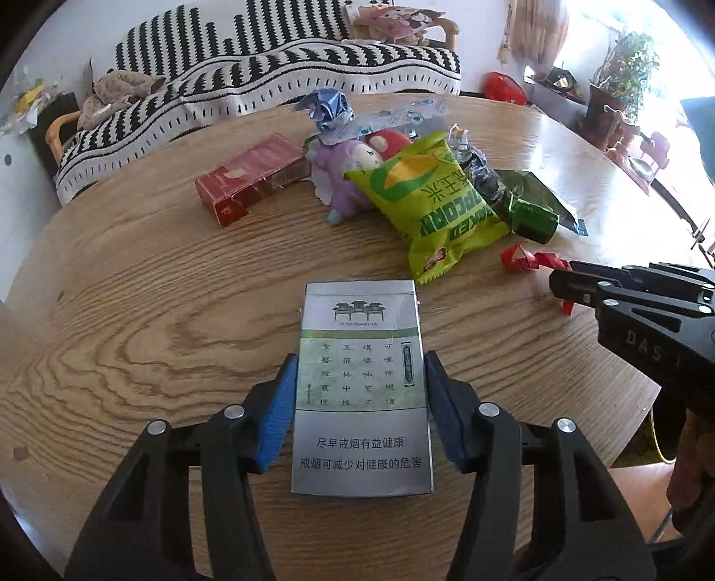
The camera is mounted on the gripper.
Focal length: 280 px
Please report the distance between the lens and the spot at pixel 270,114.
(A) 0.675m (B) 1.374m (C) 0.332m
C
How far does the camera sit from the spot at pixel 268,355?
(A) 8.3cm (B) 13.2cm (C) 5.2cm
B
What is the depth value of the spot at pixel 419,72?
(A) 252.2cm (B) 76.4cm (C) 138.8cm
B
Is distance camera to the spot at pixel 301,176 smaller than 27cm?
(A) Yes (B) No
A
